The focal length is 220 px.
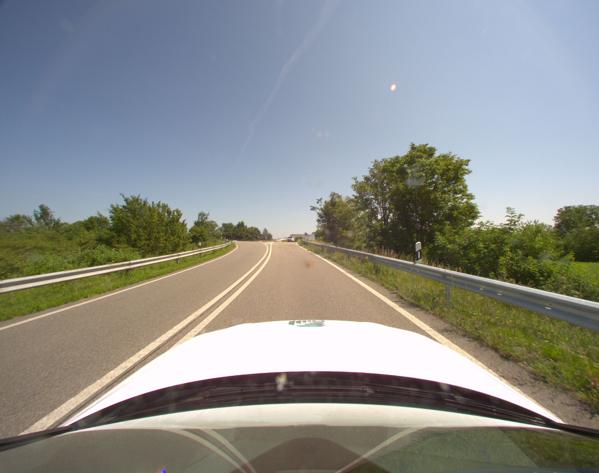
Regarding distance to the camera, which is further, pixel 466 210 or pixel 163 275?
pixel 466 210

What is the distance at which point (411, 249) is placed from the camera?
15371 mm

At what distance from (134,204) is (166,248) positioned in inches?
180

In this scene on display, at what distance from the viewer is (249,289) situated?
6.58 metres

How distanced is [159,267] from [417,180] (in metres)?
14.9

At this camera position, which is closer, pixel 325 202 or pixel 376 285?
pixel 376 285

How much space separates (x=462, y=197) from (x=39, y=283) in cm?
1861

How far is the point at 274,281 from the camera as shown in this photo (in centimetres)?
782

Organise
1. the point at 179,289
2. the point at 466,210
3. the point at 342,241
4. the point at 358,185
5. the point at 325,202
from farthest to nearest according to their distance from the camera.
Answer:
the point at 325,202, the point at 342,241, the point at 358,185, the point at 466,210, the point at 179,289

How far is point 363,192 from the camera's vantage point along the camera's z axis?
63.3ft

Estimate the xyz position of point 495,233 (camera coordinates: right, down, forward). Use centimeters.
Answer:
(705, -5, 826)

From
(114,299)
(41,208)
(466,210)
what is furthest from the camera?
(41,208)

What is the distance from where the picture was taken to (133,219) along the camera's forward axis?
59.4 feet

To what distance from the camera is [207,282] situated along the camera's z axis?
8.03m

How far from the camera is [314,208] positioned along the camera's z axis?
36.8m

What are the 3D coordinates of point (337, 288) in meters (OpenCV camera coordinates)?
(0.99, 1.53, 6.49)

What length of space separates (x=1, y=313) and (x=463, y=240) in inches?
570

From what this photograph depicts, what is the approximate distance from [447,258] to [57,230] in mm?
74975

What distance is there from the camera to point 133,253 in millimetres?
12007

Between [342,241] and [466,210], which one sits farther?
[342,241]

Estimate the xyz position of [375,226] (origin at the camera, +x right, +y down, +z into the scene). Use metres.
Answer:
(5.27, -0.61, 16.44)

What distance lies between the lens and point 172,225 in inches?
728

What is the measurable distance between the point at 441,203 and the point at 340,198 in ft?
67.8
